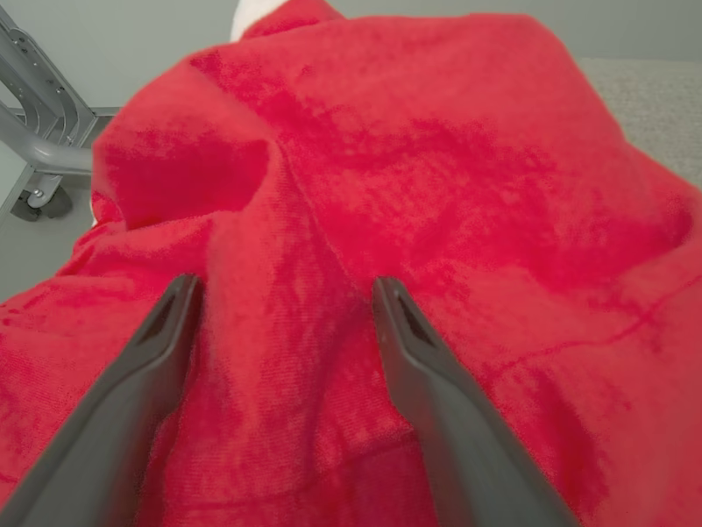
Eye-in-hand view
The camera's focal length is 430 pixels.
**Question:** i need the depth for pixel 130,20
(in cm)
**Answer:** Roughly 54.1 cm.

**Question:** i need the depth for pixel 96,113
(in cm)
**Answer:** Roughly 71.1 cm.

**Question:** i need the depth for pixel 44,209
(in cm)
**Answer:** Roughly 64.9 cm.

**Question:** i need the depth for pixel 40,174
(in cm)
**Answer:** Roughly 64.5 cm.

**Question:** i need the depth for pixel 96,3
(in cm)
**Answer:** Roughly 52.5 cm.

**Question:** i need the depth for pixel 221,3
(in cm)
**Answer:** Roughly 51.0 cm.

